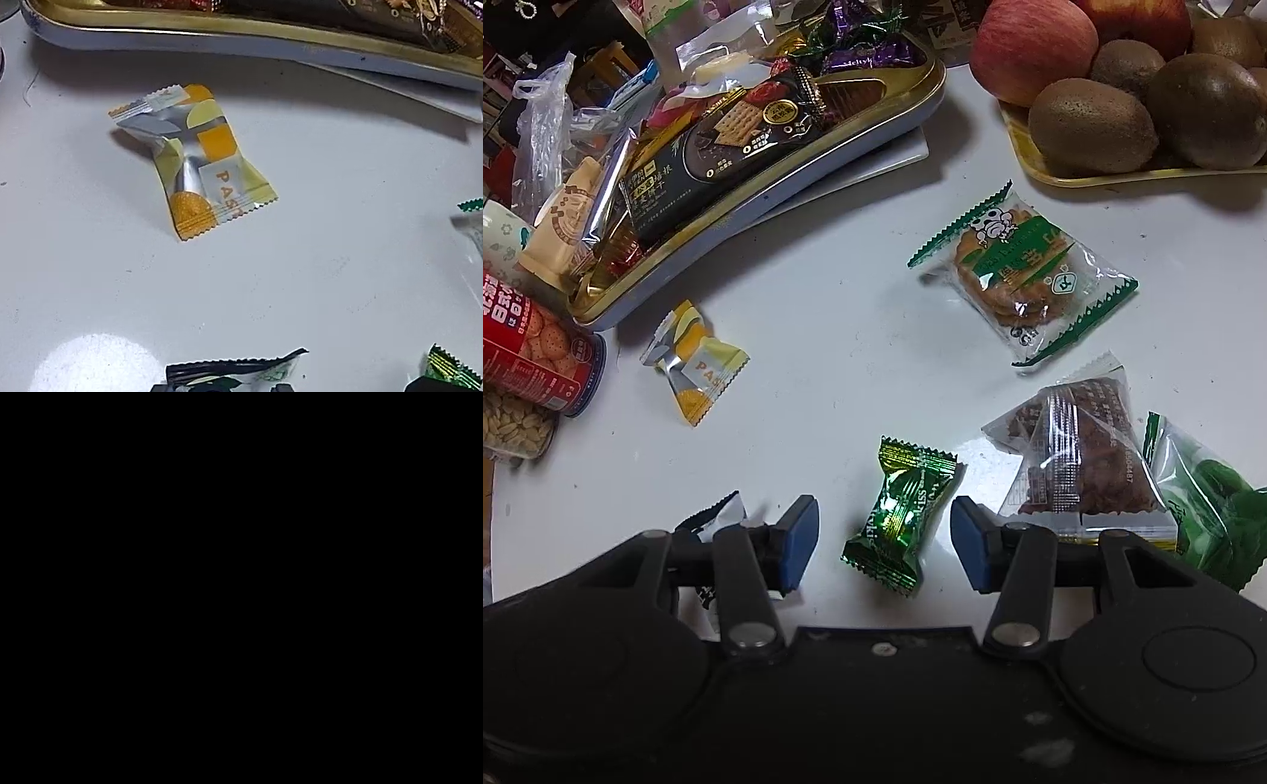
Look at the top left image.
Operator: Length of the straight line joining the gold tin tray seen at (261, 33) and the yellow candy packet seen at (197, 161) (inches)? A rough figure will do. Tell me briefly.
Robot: Somewhere around 3 inches.
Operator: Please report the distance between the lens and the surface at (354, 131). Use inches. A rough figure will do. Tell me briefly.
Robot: Maybe 11 inches.
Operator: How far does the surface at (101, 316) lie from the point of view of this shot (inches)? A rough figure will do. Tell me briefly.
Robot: The camera is 8 inches from the surface at (101, 316).
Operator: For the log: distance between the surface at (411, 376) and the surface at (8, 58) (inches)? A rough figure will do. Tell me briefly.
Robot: Roughly 11 inches in a straight line.
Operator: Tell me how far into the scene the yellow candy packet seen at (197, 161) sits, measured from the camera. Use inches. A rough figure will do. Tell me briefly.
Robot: 9 inches, roughly.
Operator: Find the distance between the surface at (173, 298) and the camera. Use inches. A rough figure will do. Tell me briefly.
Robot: It's about 8 inches away.
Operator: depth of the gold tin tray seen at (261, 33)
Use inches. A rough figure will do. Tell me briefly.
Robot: The camera is 9 inches from the gold tin tray seen at (261, 33).
